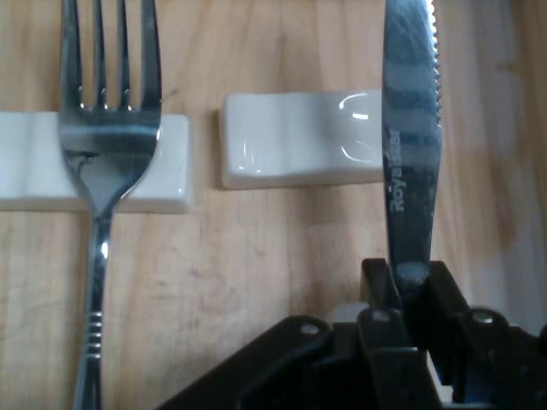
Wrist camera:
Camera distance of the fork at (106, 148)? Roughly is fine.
22 centimeters
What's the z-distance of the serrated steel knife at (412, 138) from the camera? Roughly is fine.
17 centimeters
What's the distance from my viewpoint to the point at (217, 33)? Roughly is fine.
26 centimeters
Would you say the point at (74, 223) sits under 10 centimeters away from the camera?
no
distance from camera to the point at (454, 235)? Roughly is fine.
25 centimeters
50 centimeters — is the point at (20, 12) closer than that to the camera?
yes
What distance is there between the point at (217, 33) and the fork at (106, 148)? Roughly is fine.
7 centimeters
